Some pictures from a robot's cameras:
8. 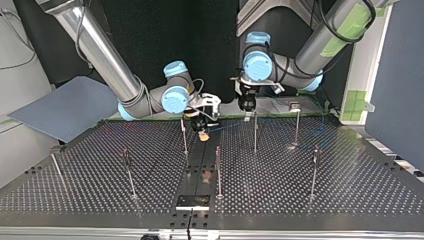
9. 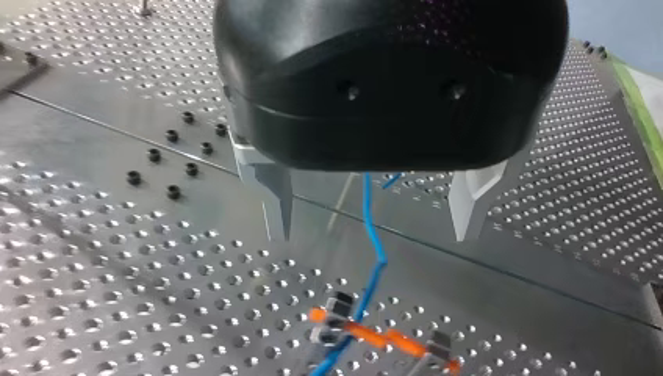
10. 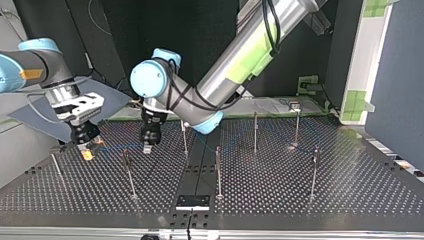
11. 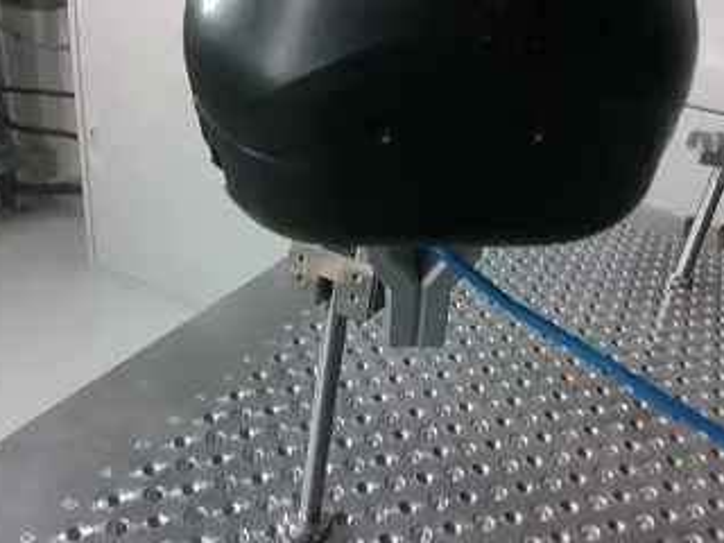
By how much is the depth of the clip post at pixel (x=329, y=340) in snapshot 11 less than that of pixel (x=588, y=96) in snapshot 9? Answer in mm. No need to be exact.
520 mm.

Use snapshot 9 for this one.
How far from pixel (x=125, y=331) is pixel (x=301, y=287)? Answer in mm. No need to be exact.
Approximately 111 mm.

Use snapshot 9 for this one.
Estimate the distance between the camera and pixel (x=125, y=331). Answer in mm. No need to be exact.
Approximately 270 mm.

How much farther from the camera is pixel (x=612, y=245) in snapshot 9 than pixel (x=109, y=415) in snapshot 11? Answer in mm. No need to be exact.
160 mm.

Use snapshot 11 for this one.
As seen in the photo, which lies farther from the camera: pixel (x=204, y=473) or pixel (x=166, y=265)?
Pixel (x=166, y=265).

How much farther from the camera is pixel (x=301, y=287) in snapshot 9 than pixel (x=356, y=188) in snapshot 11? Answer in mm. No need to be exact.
239 mm.

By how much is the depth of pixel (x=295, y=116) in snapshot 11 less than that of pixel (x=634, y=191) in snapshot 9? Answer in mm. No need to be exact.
485 mm.

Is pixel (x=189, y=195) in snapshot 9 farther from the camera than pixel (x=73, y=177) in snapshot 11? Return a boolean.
False

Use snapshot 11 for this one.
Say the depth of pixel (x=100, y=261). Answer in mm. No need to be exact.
Approximately 1779 mm.

